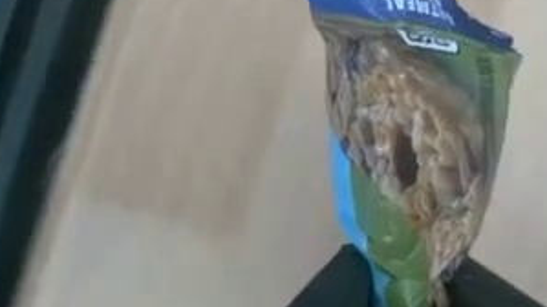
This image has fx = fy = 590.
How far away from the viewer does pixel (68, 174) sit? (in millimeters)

153 millimeters.

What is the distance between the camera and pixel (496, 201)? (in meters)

0.142 meters.

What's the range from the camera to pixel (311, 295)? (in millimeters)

82 millimeters.

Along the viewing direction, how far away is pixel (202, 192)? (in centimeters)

14.9 centimeters.

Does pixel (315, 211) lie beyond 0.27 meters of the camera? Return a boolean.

False

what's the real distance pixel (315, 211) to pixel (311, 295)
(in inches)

2.5 inches.

